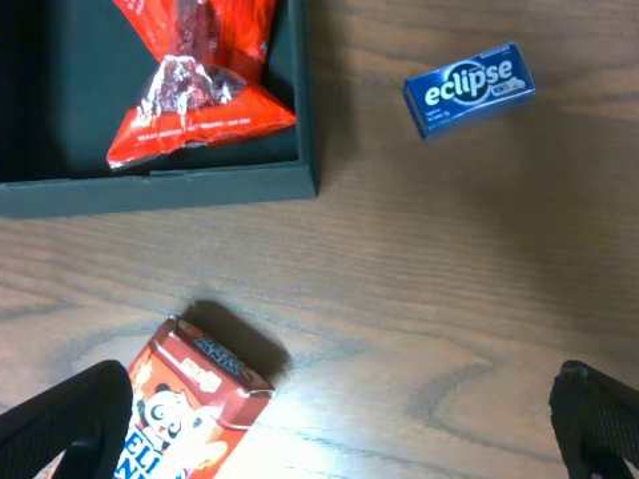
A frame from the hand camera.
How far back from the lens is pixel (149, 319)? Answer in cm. Roughly 28.6 centimetres from the viewpoint.
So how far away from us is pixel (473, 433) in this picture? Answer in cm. It's about 26.8 centimetres away.
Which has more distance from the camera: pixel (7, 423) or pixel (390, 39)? Pixel (390, 39) sits farther back.
